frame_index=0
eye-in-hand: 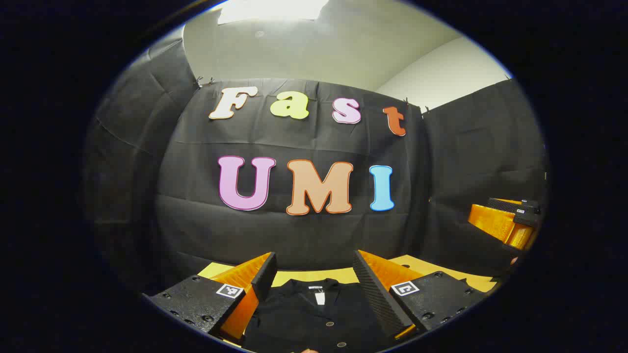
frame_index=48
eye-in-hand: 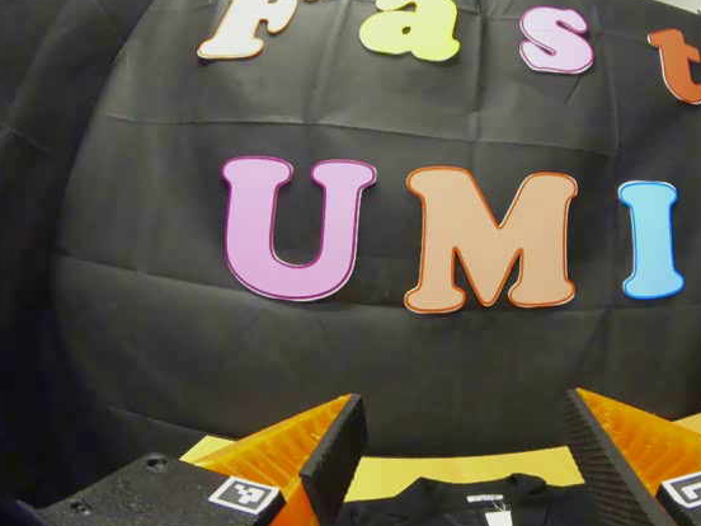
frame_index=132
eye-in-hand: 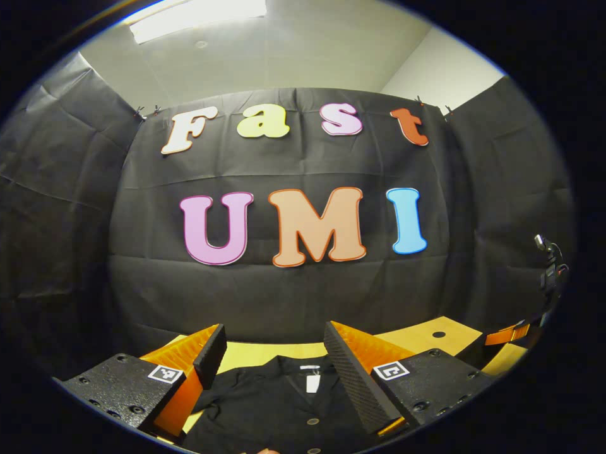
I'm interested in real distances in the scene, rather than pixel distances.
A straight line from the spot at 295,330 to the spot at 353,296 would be 247 mm long.
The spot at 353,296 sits 648 mm from the camera.
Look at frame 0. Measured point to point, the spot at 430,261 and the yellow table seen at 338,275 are 606 mm apart.
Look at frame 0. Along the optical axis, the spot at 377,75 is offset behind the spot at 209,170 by 1027 mm.
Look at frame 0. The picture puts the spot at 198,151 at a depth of 671 mm.
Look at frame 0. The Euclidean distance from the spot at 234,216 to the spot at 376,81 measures 2643 mm.
